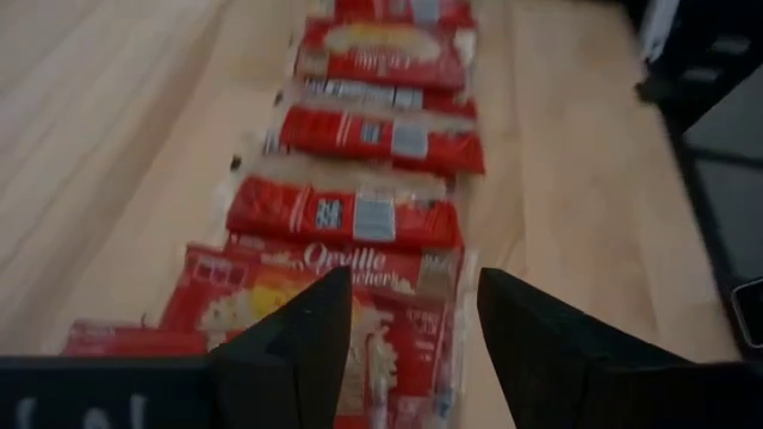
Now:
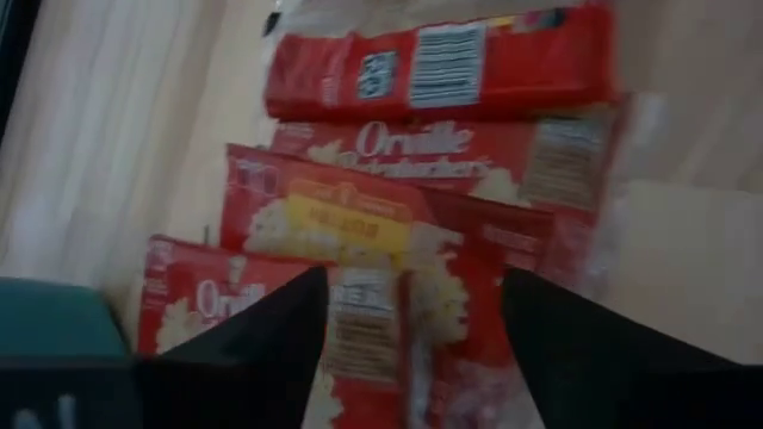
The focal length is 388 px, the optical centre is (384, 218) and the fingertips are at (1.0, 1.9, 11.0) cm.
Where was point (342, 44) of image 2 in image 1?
[303, 191]
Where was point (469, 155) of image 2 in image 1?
[384, 270]
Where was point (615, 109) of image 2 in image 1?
[459, 253]
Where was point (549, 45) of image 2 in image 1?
[428, 217]
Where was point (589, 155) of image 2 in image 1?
[449, 276]
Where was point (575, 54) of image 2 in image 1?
[441, 223]
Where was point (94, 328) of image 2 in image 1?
out of view
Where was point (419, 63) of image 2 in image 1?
[358, 212]
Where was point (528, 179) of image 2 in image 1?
[419, 287]
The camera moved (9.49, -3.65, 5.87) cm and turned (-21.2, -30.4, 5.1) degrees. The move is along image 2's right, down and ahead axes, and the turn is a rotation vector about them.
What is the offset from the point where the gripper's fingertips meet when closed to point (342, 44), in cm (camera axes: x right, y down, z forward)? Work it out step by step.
Same point in image 1: (303, 191)
Lens distortion: small
Corrected for the turn = (303, 191) rotated by (21.2, 30.4, -5.1) degrees = (510, 27)
Shift in x = 510 - 342 = 168 px
Pixels from centre = 510 - 384 = 126 px
Depth = (focal length * move right - pixels from centre * move ahead) / shift = (388 * 9.49 - 126 * 5.87) / 168 = (3682.12 - 739.62) / 168 = 2942.5 / 168 = 17.5 cm
Right of the camera = (x - centre x) * depth / focal length = (342 - 384) * 17.5 / 388 = -1.9 cm
Down from the camera = (y - centre y) * depth / focal length = (44 - 218) * 17.5 / 388 = -7.8 cm
From the fingertips = (right, down, depth) - fingertips = (-1.9, -7.8, 17.5) - (1.0, 1.9, 11.0) = (-2.9, -9.7, 6.5) cm
Between the fingers? no
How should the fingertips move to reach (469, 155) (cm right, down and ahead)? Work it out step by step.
Same point in image 1: (384, 270)
Lens distortion: small
Corrected for the turn = (384, 270) rotated by (21.2, 30.4, -5.1) degrees = (615, 106)
Shift in x = 615 - 469 = 146 px
Pixels from centre = 615 - 384 = 231 px
Depth = (focal length * move right - pixels from centre * move ahead) / shift = (388 * 9.49 - 231 * 5.87) / 146 = (3682.12 - 1355.97) / 146 = 2326.15 / 146 = 15.9 cm
Right of the camera = (x - centre x) * depth / focal length = (469 - 384) * 15.9 / 388 = 3.5 cm
Down from the camera = (y - centre y) * depth / focal length = (155 - 218) * 15.9 / 388 = -2.6 cm
From the fingertips = (right, down, depth) - fingertips = (3.5, -2.6, 15.9) - (1.0, 1.9, 11.0) = (2.5, -4.5, 4.9) cm
Between the fingers? no
